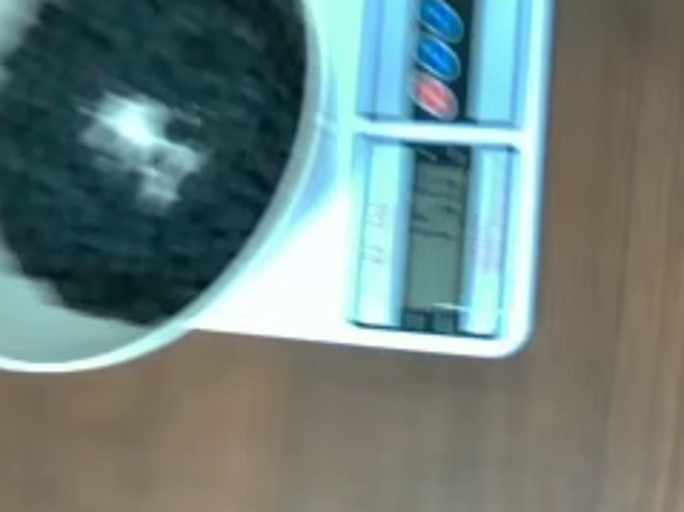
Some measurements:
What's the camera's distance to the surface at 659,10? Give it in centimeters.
31.9 cm
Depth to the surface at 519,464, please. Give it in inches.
12.7 in
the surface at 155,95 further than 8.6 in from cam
yes
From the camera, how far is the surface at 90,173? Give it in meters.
0.324 m
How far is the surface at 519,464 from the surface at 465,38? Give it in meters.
0.149 m
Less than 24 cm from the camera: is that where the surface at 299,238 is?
no
